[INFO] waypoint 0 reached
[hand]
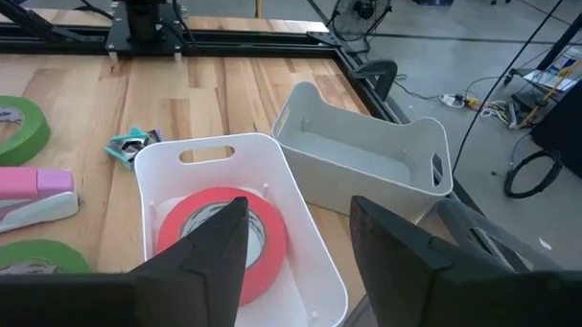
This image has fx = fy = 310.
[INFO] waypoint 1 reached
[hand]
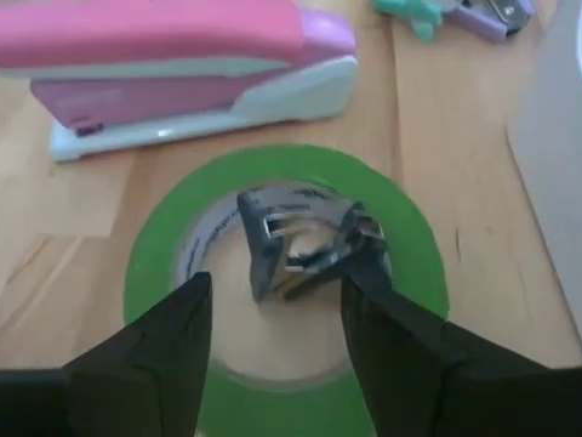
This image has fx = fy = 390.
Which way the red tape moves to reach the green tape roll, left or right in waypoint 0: left.
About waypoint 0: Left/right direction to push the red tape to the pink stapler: left.
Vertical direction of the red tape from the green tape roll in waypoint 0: down
